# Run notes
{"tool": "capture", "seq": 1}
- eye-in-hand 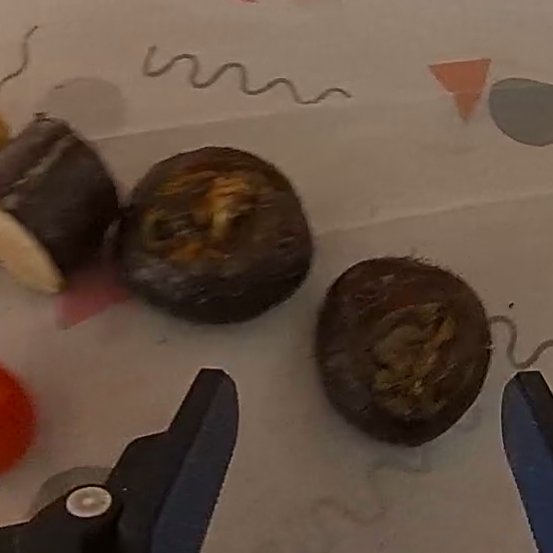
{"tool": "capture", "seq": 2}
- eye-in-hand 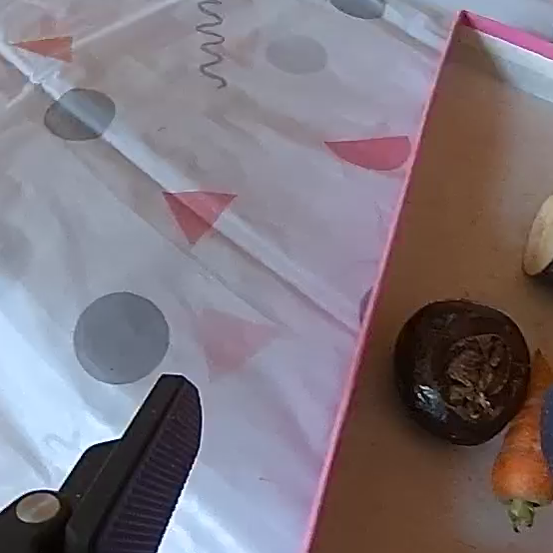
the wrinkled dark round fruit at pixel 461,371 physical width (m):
0.04
